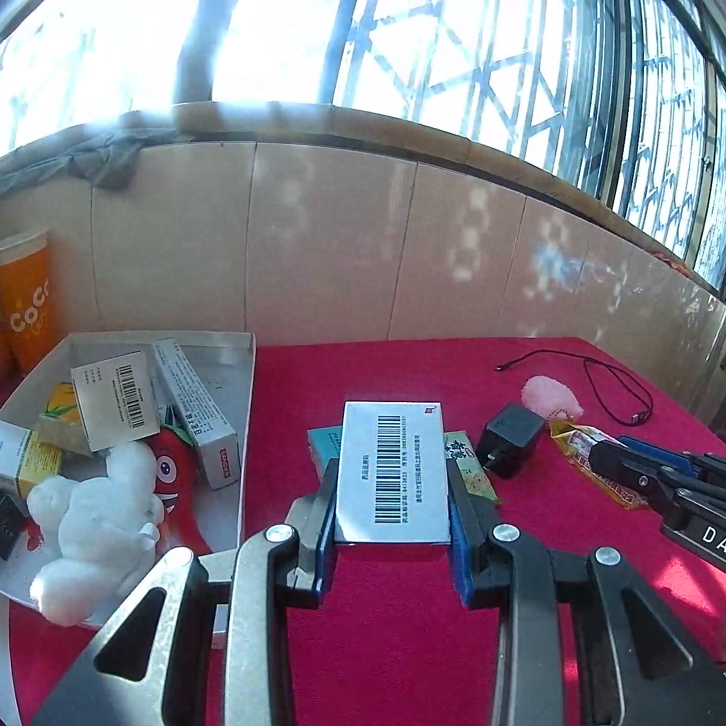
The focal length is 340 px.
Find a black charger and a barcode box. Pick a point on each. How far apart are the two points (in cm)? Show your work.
Black charger: pixel (509, 437), depth ≈ 27.2 cm
Barcode box: pixel (391, 469), depth ≈ 10.0 cm
Offset across the image ≈ 10.0 cm
Depth offset = 27.2 - 10.0 = 17.2 cm
Straight-line distance = √(offset across the image² + depth offset²) = √(10.0² + 17.2²) = 19.9 cm
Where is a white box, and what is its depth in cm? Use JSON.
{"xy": [215, 439], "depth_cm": 20.2}
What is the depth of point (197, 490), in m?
0.21
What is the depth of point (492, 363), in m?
0.48
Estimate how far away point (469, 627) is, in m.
0.16
